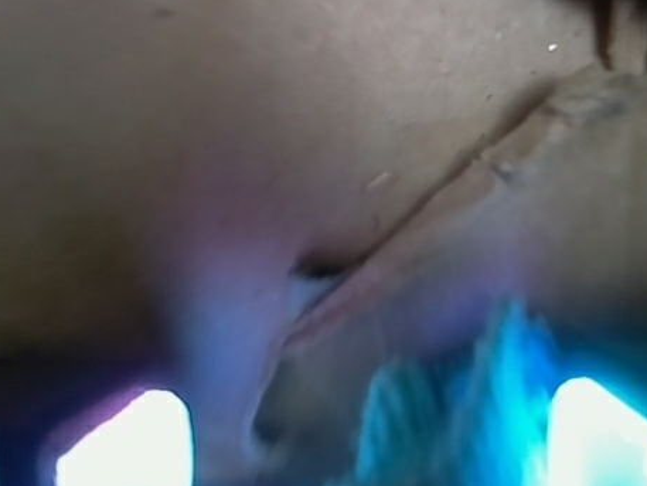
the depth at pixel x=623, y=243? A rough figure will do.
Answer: ~6 cm
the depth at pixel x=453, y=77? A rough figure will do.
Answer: ~6 cm
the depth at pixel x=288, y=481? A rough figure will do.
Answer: ~8 cm
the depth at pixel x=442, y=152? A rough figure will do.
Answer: ~6 cm
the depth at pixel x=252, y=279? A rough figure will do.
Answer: ~7 cm
